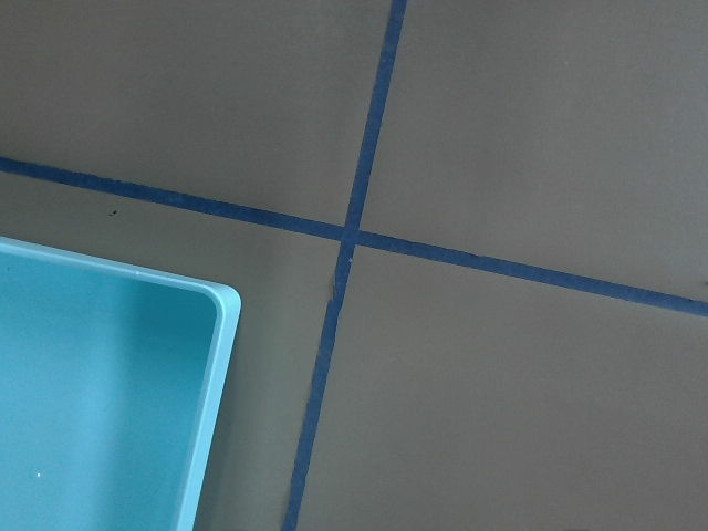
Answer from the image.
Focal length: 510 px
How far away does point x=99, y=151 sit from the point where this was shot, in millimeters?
approximately 348 mm
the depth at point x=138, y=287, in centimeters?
approximately 34.7 cm
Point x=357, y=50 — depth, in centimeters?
approximately 35.4 cm
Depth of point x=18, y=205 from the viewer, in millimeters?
approximately 346 mm
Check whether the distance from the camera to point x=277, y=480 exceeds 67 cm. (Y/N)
N
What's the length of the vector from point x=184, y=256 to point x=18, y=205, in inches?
approximately 4.6 in
